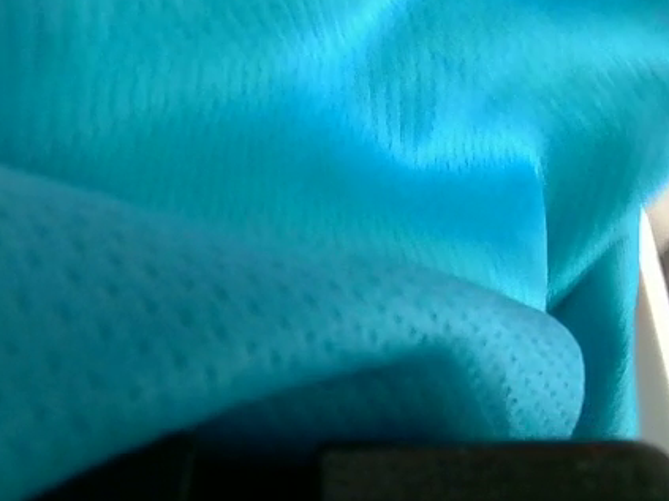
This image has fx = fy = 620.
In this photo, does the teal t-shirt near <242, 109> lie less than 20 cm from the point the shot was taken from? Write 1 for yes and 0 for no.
1
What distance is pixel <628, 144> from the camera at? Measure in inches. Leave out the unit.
4.7
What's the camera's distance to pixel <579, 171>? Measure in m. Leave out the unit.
0.119
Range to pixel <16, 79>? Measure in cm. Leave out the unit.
7.1
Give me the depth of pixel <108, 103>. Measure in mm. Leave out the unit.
74
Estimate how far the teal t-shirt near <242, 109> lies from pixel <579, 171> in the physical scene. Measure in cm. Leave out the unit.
6.9
